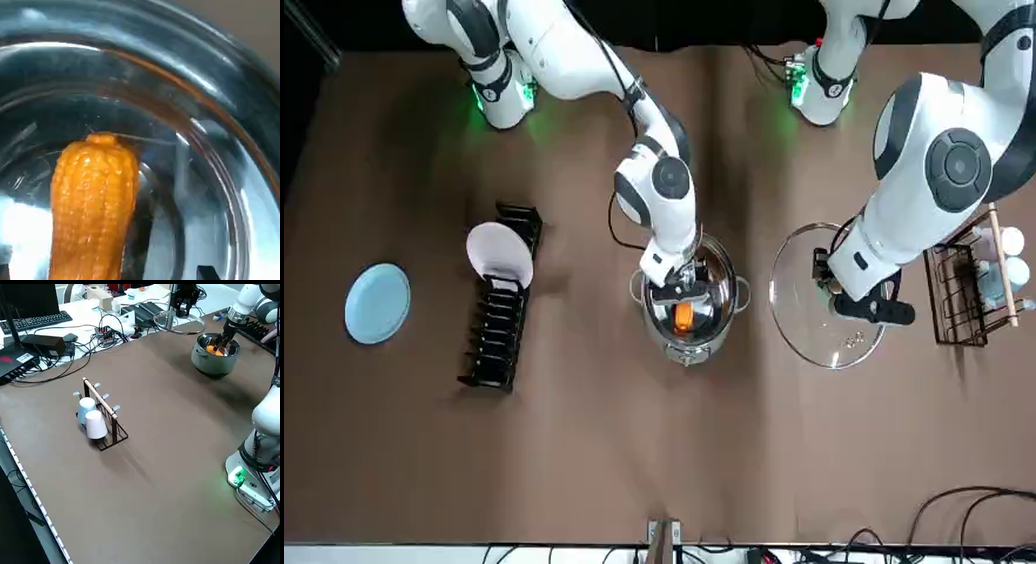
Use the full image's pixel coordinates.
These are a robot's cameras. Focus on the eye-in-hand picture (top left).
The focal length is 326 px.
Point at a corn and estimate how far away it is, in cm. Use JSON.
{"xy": [88, 230], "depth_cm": 17.4}
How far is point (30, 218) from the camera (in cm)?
22.0
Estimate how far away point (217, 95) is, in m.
0.196
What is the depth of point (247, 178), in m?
0.207
